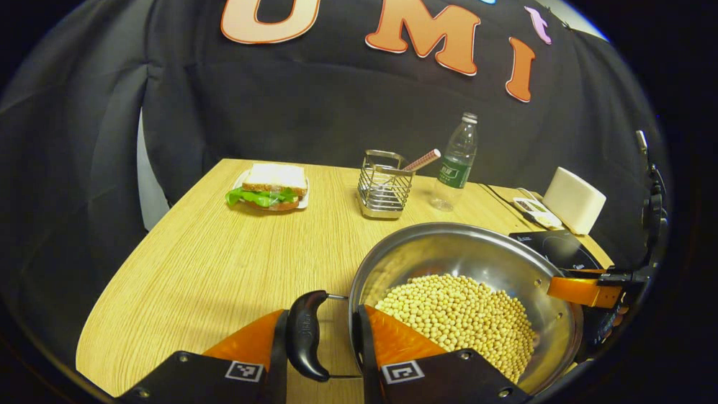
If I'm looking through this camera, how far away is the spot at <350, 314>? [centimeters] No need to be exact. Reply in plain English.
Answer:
Relative to the camera, the spot at <350, 314> sits at a depth of 13 cm.
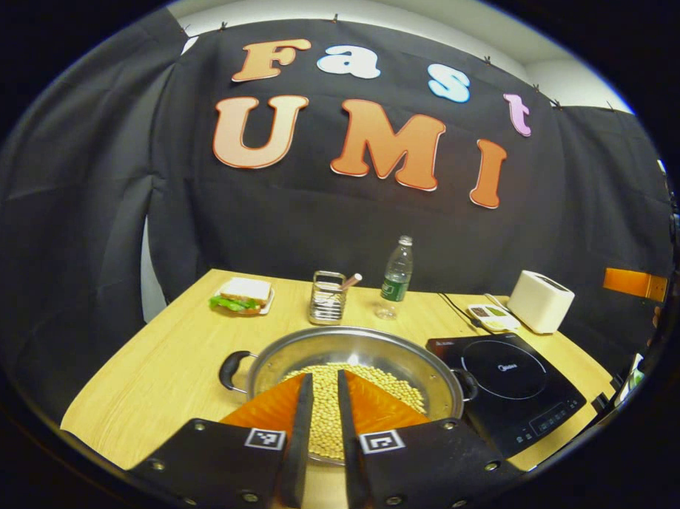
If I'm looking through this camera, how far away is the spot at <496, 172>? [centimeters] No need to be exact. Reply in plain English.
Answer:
Relative to the camera, the spot at <496, 172> sits at a depth of 71 cm.
